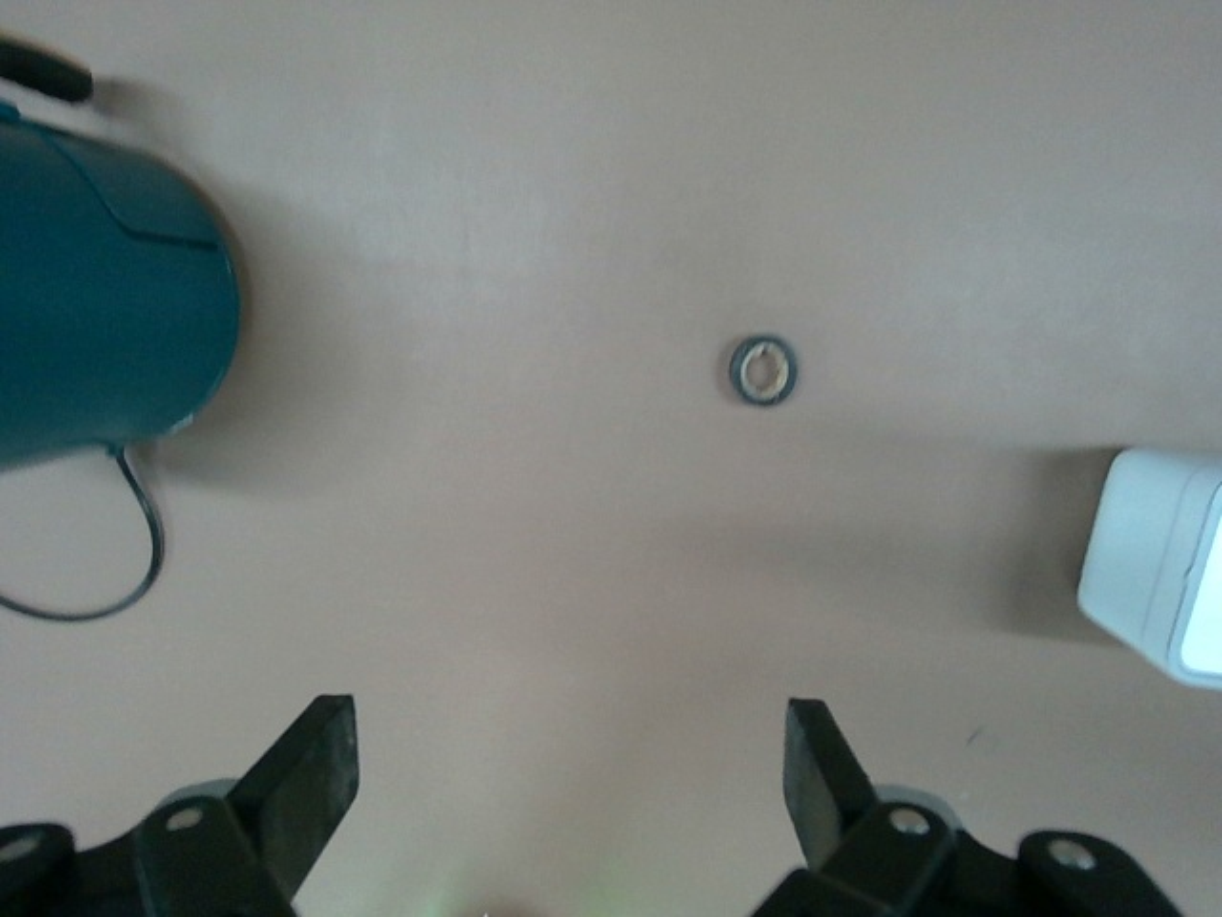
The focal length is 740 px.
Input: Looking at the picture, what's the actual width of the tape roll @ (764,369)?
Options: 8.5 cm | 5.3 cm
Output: 5.3 cm
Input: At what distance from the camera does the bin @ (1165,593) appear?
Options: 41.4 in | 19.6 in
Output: 19.6 in
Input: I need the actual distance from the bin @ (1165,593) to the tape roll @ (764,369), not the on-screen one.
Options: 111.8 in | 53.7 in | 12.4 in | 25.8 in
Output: 12.4 in
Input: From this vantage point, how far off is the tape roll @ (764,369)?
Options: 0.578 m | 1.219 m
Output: 0.578 m
